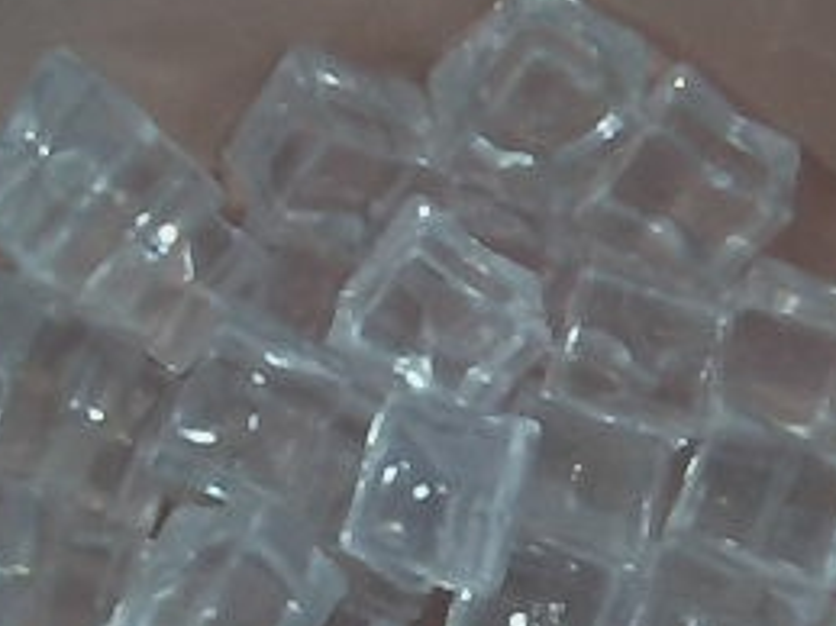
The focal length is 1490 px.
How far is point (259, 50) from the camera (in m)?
0.20
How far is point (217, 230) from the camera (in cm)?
19.6
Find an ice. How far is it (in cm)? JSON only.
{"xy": [440, 472], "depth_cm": 20.5}
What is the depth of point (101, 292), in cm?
19.2
